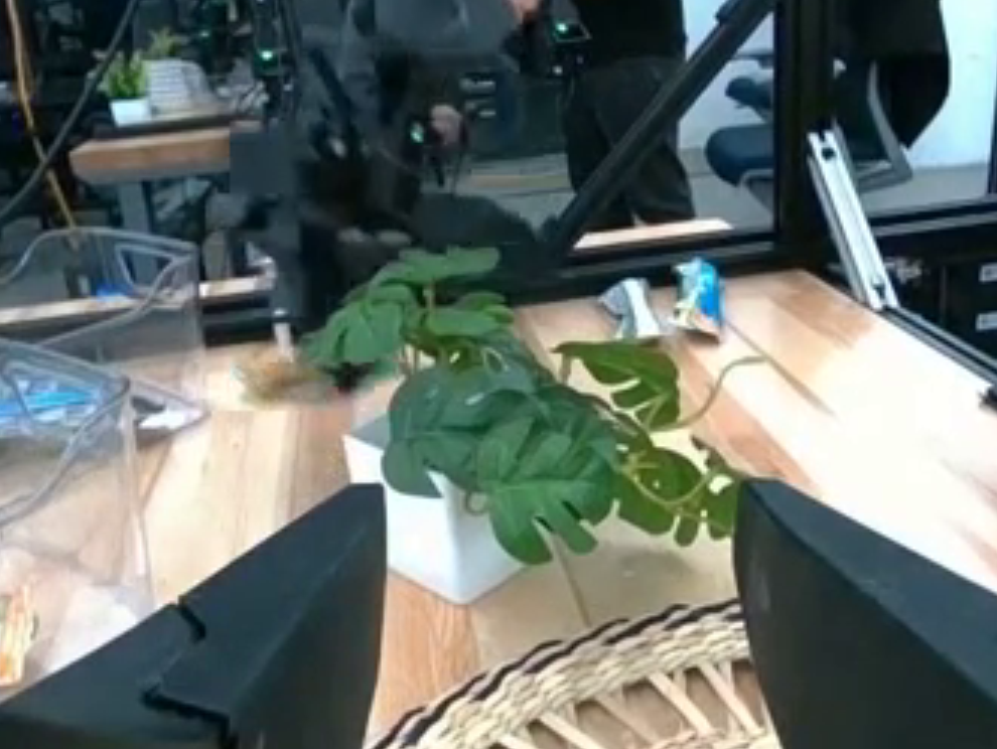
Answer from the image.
| fingertip distance (the potted sprig at (515, 457)) | 8.8in |
